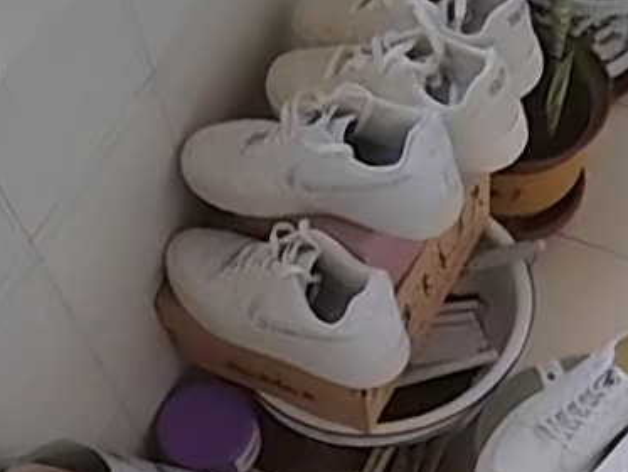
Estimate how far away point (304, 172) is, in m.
0.867
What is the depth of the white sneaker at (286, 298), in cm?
96.2
